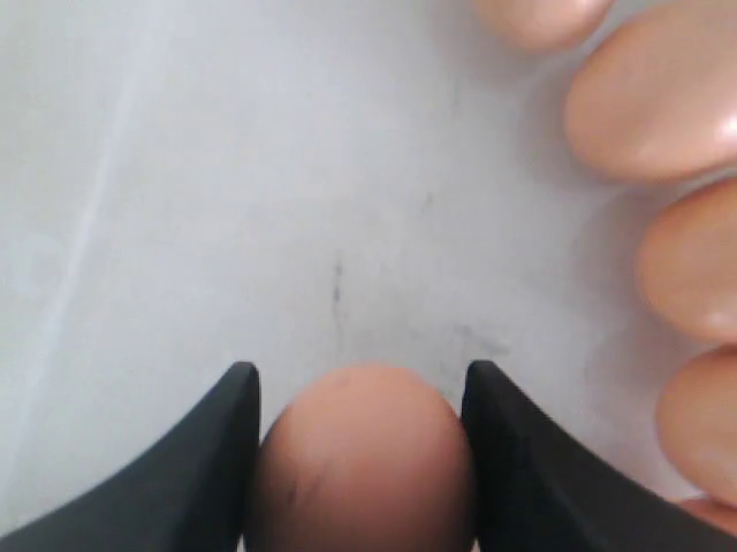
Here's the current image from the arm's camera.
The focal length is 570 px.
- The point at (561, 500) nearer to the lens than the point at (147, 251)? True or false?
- true
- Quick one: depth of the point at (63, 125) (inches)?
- 6.8 in
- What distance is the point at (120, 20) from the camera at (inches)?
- 6.7 in
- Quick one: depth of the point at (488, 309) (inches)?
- 7.1 in
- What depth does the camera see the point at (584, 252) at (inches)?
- 7.0 in
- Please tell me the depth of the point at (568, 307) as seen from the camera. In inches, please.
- 7.1 in
